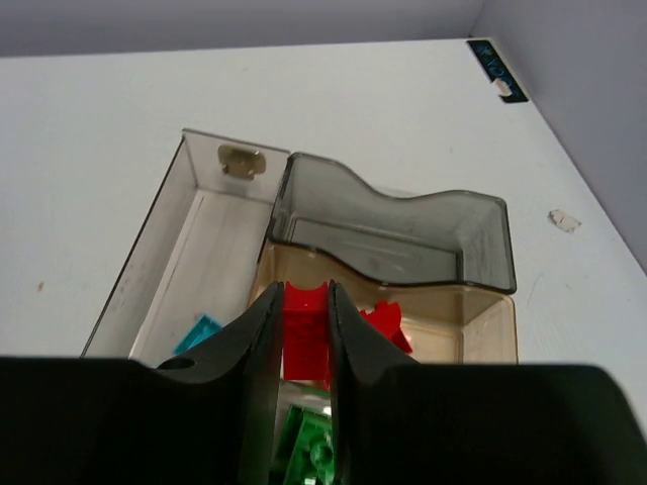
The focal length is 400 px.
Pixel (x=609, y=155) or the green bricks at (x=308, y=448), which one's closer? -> the green bricks at (x=308, y=448)
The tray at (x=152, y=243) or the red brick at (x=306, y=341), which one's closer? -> the red brick
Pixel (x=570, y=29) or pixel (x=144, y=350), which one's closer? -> pixel (x=144, y=350)
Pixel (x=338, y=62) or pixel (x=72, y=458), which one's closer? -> pixel (x=72, y=458)
